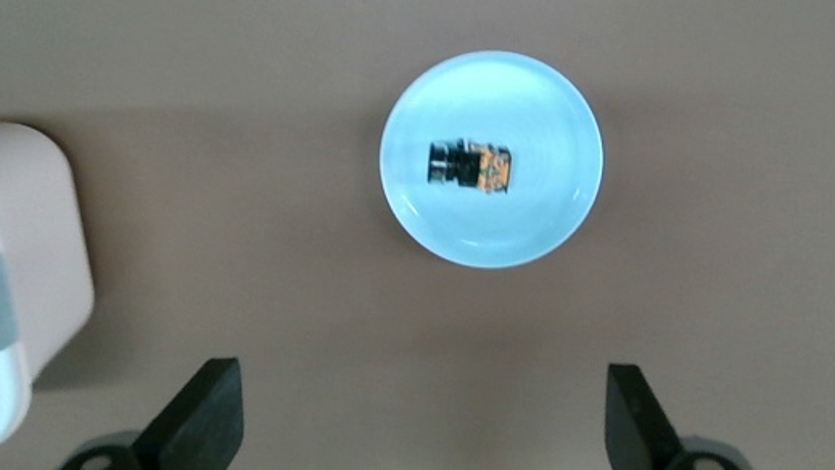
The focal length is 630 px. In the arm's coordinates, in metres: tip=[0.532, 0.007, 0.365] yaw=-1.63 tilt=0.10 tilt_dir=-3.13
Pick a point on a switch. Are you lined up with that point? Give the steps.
Switch: at (470, 166)
Spot straight below the gripper: (449, 131)
Gap right in the picture ≈ 0.016 m
Gap up in the picture ≈ -0.024 m
Picture right, in the arm's axes = (cos(yaw), sin(yaw)) = (cos(-1.63), sin(-1.63)) = (-0.059, -0.998)
Picture up, in the arm's axes = (-sin(yaw), cos(yaw)) = (0.998, -0.059)
Move = gap right * picture right + gap up * picture up = 0.016 * (-0.059, -0.998) + (-0.024) * (0.998, -0.059) = (-0.025, -0.015) m
Target = tip + move = (0.532, 0.007) + (-0.025, -0.015) = (0.507, -0.008) m
Distance to move = sqrt((-0.025)^2 + (-0.015)^2) = 0.029 m
Lined up (within 0.02 m)? 0.029 >= 0.02, so no
